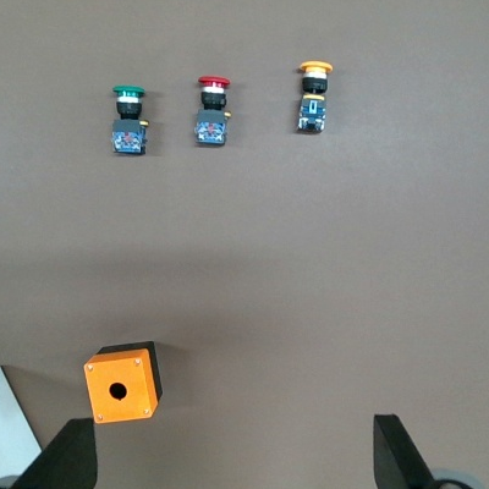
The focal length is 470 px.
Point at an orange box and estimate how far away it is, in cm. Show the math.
Pixel: (122, 373)
Edges: (88, 388), (159, 377)
Size in pixels = √((159 − 88)² + (388 − 377)²) = 72 px
True size ≈ 8.7 cm
Distance from the camera = focal length × true size ÷ size in pixels = 470 × 8.7 ÷ 72 = 56.8 cm
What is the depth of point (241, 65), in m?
0.575
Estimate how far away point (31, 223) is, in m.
0.605
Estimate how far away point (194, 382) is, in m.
0.635
